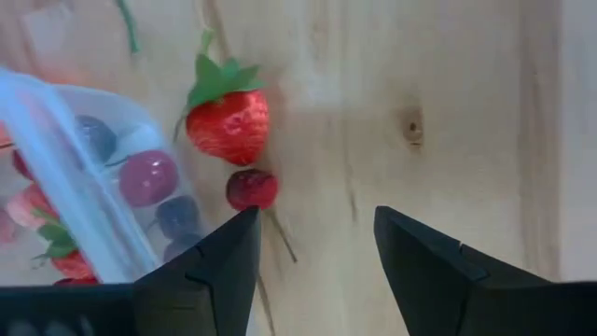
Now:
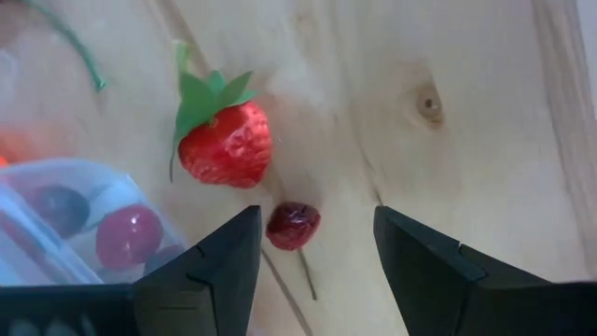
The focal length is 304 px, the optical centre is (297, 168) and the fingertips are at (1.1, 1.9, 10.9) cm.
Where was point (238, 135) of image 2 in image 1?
[237, 117]
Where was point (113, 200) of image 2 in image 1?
[138, 142]
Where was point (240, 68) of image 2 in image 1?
[254, 60]
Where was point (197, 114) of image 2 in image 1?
[207, 91]
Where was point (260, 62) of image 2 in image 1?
[274, 58]
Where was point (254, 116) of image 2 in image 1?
[255, 104]
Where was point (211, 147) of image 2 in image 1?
[212, 122]
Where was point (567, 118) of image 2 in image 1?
[535, 160]
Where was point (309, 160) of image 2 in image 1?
[298, 152]
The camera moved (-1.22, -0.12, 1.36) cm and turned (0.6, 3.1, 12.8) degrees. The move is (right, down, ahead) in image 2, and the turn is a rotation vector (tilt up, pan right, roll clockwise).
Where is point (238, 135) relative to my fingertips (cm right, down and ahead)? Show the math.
Same point in image 1: (237, 117)
Lens distortion: small
Without the rotation = (237, 117) rotated by (-0.6, -3.1, -12.8) degrees = (210, 136)
Parallax in x = 210 - 238 = -28 px
Pixels from centre = 210 - 297 = -87 px
Depth = (focal length * move right - pixels from centre * move ahead) / parallax = (304 * (-1.22) - (-87) * 1.36) / (-28) = (-370.88 - (-118.32)) / (-28) = -252.56 / (-28) = 9.0 cm
Right of the camera = (x - centre x) * depth / focal length = (238 - 297) * 9.0 / 304 = -1.7 cm
Down from the camera = (y - centre y) * depth / focal length = (135 - 168) * 9.0 / 304 = -1.0 cm
Offset = (right, down, depth) - fingertips = (-1.7, -1.0, 9.0) - (1.1, 1.9, 10.9) = (-2.8, -2.9, -1.9) cm
Is that point where the fingertips would close? no
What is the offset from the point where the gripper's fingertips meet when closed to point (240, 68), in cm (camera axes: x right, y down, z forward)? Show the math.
Same point in image 1: (254, 60)
Lens distortion: small
Without the rotation = (254, 60) rotated by (-0.6, -3.1, -12.8) degrees = (215, 76)
Parallax in x = 215 - 240 = -25 px
Pixels from centre = 215 - 297 = -82 px
Depth = (focal length * move right - pixels from centre * move ahead) / parallax = (304 * (-1.22) - (-82) * 1.36) / (-25) = (-370.88 - (-111.52)) / (-25) = -259.36 / (-25) = 10.4 cm
Right of the camera = (x - centre x) * depth / focal length = (240 - 297) * 10.4 / 304 = -2.0 cm
Down from the camera = (y - centre y) * depth / focal length = (68 - 168) * 10.4 / 304 = -3.4 cm
Offset = (right, down, depth) - fingertips = (-2.0, -3.4, 10.4) - (1.1, 1.9, 10.9) = (-3.1, -5.3, -0.5) cm
Is that point where the fingertips would close? no
